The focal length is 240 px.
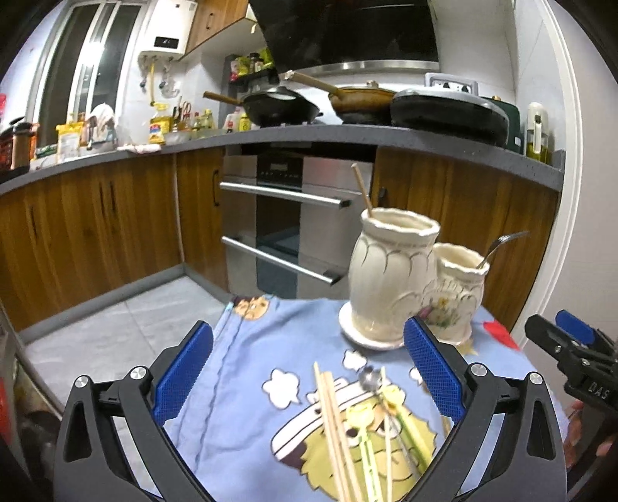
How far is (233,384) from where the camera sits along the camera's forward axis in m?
0.199

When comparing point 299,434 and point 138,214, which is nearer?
point 299,434

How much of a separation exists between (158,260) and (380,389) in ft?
4.344

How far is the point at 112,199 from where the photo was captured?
0.828m

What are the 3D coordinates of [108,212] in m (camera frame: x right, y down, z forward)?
(-0.969, -0.207, 0.828)

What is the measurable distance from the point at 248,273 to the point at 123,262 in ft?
2.407

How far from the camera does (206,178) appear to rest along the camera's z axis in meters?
0.920

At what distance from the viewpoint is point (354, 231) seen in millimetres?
593

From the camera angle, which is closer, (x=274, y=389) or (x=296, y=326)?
(x=274, y=389)

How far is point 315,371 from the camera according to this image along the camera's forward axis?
22.9cm

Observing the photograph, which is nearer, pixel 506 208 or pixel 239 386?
pixel 239 386

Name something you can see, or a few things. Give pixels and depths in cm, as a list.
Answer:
- spoon (369, 377): 21.7 cm

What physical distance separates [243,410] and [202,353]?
0.125 meters

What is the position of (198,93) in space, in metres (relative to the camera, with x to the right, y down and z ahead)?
(-0.771, -1.126, 1.243)

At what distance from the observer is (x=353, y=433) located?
0.162 meters

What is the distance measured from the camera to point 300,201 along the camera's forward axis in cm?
66.7

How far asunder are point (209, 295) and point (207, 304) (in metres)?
0.080

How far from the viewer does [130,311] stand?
95.0cm
